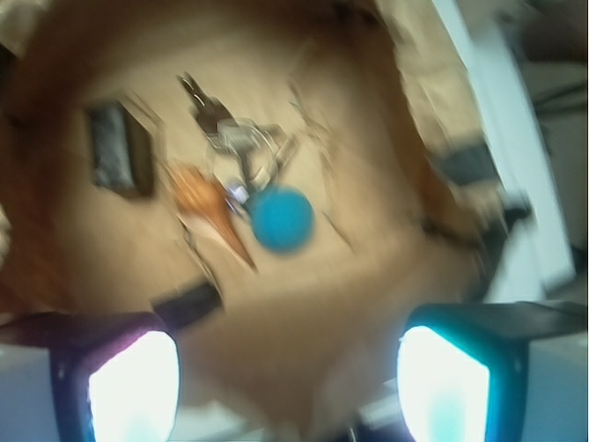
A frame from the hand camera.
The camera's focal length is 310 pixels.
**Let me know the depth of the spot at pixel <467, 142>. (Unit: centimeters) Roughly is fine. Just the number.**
12

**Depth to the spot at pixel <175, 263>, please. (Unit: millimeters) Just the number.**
222

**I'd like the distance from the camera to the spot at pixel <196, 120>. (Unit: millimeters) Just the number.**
221

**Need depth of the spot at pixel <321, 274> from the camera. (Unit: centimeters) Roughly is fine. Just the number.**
23

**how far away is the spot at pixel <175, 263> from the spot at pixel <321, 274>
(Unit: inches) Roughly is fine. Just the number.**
4

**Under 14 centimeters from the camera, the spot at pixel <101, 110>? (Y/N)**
N.

